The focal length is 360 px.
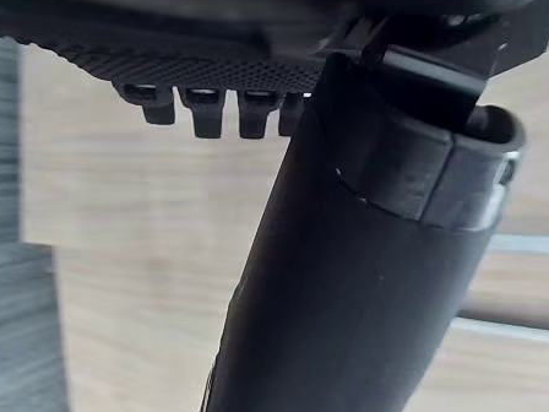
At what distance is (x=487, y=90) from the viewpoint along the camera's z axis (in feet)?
0.738

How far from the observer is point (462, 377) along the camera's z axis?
0.251m

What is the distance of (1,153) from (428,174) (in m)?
0.690

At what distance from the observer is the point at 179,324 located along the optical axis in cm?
42.5

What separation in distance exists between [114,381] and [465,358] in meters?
0.482

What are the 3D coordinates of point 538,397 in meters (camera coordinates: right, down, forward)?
(0.159, 0.115, 0.227)

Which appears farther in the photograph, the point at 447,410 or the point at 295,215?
the point at 447,410

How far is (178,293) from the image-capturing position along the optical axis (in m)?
0.420

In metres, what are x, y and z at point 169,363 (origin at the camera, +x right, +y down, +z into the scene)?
(-0.128, 0.190, 0.442)

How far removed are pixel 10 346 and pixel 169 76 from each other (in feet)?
2.227

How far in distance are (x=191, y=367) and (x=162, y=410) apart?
9.5 centimetres

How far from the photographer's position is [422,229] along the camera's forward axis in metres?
0.046

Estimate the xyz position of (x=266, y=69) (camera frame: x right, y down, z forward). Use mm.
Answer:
(-2, -28, 75)

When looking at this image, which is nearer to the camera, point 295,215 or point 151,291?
point 295,215

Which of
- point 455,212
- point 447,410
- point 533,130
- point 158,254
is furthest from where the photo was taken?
point 158,254

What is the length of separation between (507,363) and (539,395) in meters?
0.023

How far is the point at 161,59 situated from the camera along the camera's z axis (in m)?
0.072

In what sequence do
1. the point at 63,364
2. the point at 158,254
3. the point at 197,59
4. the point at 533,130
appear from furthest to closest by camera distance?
1. the point at 63,364
2. the point at 158,254
3. the point at 533,130
4. the point at 197,59

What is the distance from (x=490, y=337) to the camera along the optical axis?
0.784 ft

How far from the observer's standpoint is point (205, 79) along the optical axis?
8.6 cm

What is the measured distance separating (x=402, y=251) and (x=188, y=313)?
401mm

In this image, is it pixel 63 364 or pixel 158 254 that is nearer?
pixel 158 254

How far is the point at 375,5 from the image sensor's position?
46 millimetres
